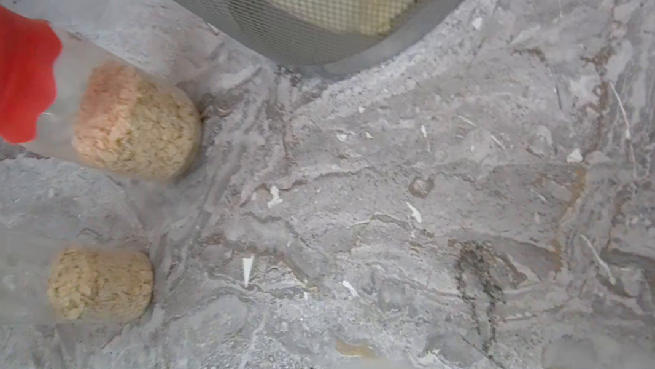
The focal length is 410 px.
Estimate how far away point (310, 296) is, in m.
0.25
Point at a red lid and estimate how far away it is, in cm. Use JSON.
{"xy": [4, 49], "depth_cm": 21.7}
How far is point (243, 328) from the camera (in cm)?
27.7
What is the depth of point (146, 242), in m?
0.34
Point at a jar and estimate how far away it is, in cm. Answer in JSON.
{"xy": [33, 85], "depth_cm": 22.5}
